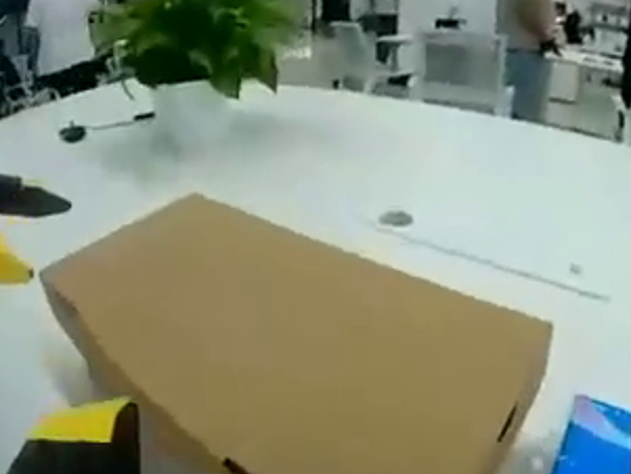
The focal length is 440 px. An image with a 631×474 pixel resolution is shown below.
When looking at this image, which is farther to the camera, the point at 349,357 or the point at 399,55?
the point at 399,55

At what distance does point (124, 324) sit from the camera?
225mm

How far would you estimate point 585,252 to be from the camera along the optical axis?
42.1cm

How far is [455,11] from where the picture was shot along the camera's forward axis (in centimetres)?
484.7

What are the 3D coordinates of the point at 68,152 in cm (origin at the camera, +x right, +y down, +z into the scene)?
(-54.3, -17.4, 84.1)

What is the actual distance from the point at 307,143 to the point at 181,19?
1.019 feet

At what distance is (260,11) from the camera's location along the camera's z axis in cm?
67.7

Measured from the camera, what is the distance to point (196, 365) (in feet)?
0.649

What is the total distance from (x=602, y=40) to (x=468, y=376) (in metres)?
5.626

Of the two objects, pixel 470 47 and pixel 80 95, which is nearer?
pixel 80 95

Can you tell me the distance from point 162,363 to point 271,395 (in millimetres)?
58

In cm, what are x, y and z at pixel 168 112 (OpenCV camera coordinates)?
(-26.4, -21.5, 73.1)

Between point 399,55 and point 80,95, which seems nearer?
point 80,95

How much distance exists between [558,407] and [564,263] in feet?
0.666

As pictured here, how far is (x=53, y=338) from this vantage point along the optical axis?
1.122 ft

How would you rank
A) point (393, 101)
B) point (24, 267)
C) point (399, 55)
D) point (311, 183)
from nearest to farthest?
point (24, 267) → point (311, 183) → point (393, 101) → point (399, 55)

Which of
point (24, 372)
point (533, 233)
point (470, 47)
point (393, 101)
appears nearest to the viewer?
point (24, 372)

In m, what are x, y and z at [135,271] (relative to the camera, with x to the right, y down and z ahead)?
(-0.117, 0.023, 0.269)

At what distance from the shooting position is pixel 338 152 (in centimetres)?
73.4

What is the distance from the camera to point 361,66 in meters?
3.102

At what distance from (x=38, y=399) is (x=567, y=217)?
59.9 centimetres

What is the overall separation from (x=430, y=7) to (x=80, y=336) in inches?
226.99

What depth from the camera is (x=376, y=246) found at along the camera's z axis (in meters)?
0.460
